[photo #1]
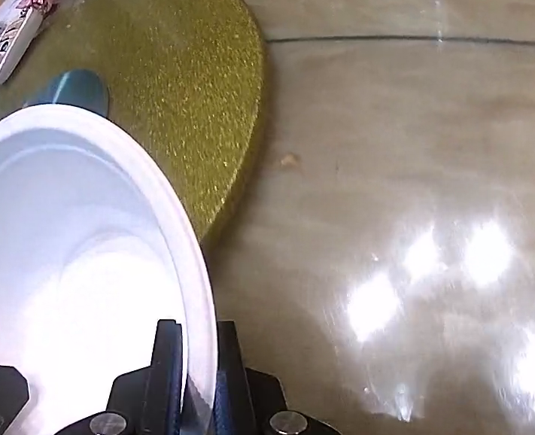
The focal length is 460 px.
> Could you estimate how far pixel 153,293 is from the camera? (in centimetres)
From where the picture was taken, pixel 153,293 is about 15.4 centimetres away.
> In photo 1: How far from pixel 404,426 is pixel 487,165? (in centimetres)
The distance of pixel 487,165 from pixel 404,426 is about 11.5 centimetres.
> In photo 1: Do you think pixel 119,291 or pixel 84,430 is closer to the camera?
Depth-wise, of pixel 119,291 and pixel 84,430, the nearer is pixel 84,430.
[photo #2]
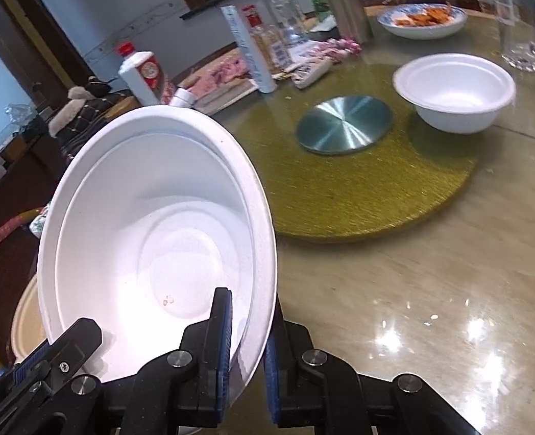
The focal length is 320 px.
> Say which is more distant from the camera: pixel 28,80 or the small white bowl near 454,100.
As for pixel 28,80 and the small white bowl near 454,100, the farther away is pixel 28,80.
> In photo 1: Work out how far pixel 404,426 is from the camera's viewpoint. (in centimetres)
Pixel 404,426 appears at a camera distance of 16.3 centimetres.
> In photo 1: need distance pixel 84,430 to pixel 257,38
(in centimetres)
Measured point to point, pixel 84,430 and pixel 257,38 are 22.9 centimetres apart.
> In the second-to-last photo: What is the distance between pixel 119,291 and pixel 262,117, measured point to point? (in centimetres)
The distance of pixel 119,291 from pixel 262,117 is about 12.1 centimetres.
